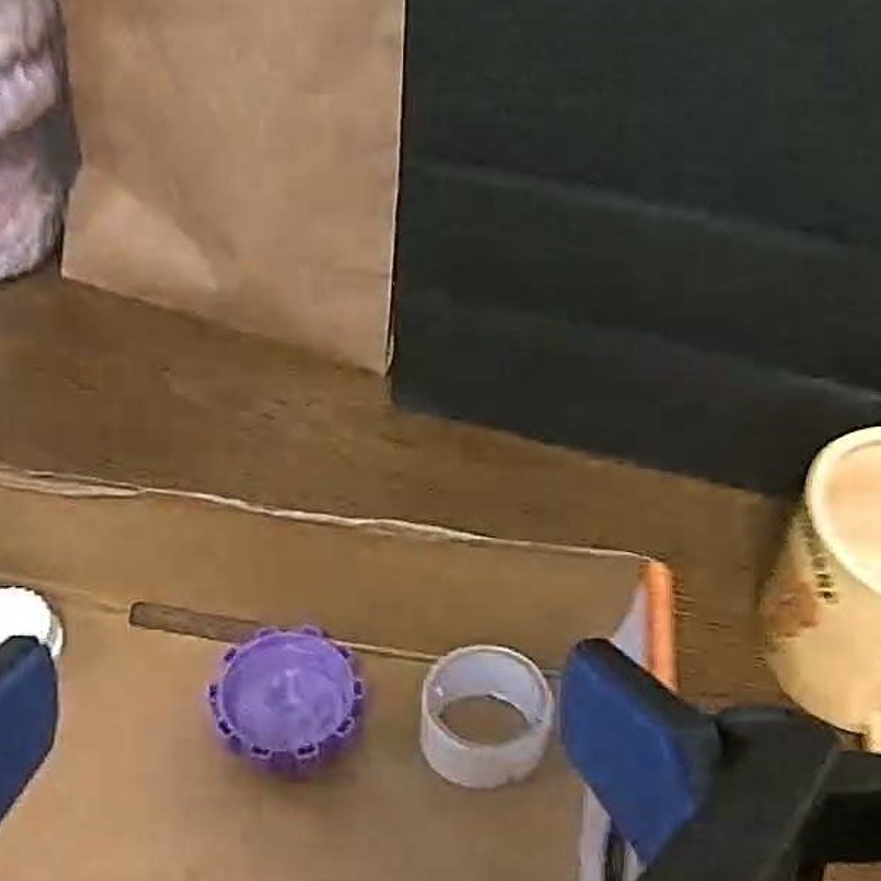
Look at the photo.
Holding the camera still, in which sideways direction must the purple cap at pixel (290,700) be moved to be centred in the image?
right
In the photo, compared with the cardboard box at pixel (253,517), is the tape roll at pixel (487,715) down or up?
down
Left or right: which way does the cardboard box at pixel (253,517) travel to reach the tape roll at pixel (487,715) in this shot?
right
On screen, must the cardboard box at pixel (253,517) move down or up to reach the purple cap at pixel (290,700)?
down
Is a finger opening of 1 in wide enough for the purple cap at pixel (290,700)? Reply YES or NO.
NO
